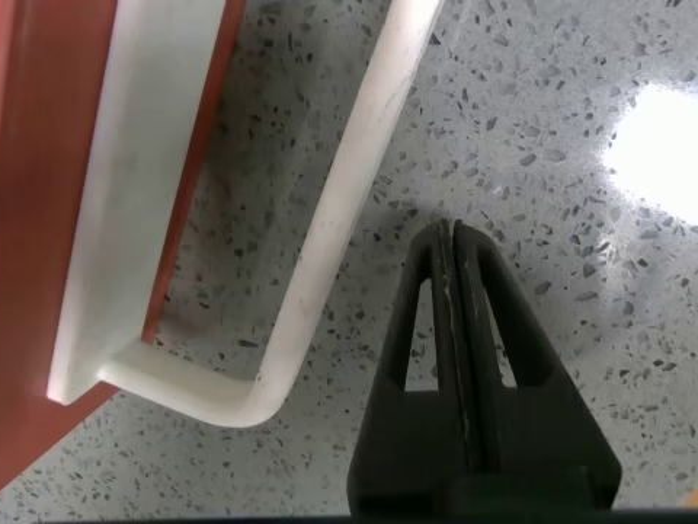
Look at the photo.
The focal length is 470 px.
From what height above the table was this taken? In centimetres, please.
The camera is 13.7 cm above the table.
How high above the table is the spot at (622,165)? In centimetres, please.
Measured up from the table, the spot at (622,165) is at 0.0 cm.
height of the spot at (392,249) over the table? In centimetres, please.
Measured up from the table, the spot at (392,249) is at 0.0 cm.
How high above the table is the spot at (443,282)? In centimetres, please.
Measured up from the table, the spot at (443,282) is at 4.6 cm.
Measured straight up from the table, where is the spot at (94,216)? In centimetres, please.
Measured up from the table, the spot at (94,216) is at 5.0 cm.
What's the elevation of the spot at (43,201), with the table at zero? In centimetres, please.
Measured up from the table, the spot at (43,201) is at 6.0 cm.
